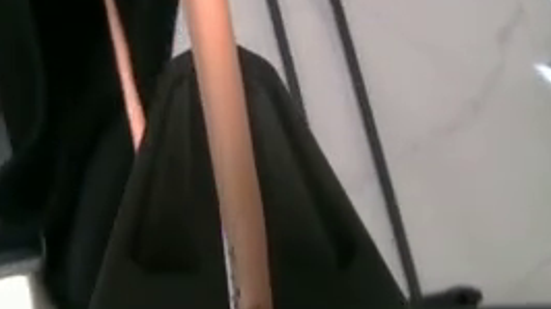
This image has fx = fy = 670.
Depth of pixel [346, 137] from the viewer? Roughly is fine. 1.3 m or so.
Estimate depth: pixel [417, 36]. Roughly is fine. That's 1.4 m.
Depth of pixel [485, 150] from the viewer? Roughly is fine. The camera is 1.5 m from pixel [485, 150].
